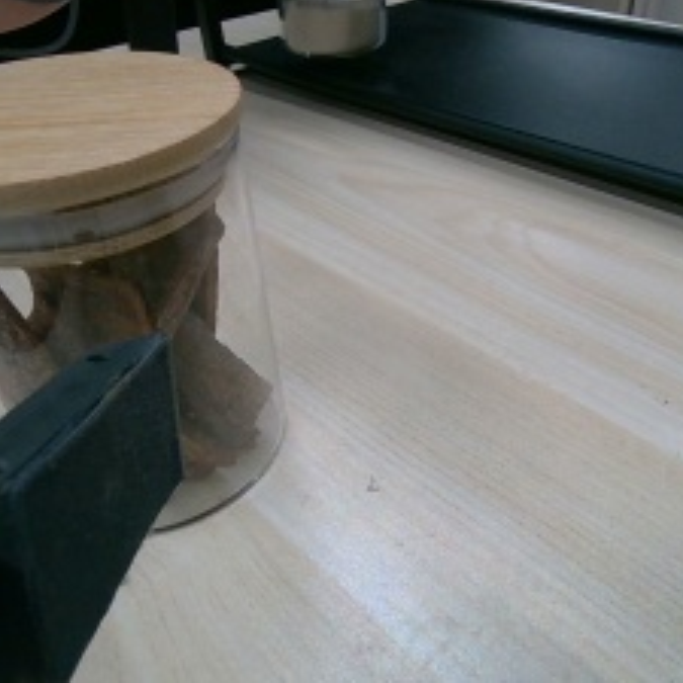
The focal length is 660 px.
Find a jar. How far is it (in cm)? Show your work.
Position in the image: (323, 16)
Edges: (280, 6), (383, 6)
Size in the image = 383 - 280 = 103 px
True size ≈ 5.6 cm
Depth = focal length × true size / size in the image = 660 × 5.6 / 103 = 35.9 cm
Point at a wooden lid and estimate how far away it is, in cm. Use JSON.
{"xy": [25, 138], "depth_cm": 10.6}
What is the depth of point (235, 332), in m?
0.137
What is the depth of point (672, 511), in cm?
15.2
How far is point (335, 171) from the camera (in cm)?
29.7
